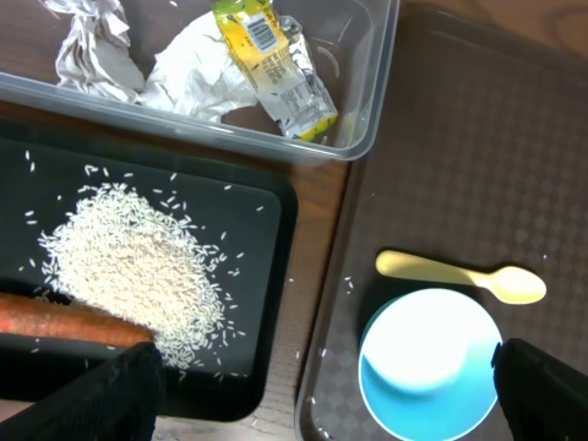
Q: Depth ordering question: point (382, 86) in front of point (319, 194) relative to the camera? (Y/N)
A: Y
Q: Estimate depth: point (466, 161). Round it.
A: around 0.36 metres
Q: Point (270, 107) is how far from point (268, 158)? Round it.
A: around 0.04 metres
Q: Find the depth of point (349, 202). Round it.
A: around 0.35 metres
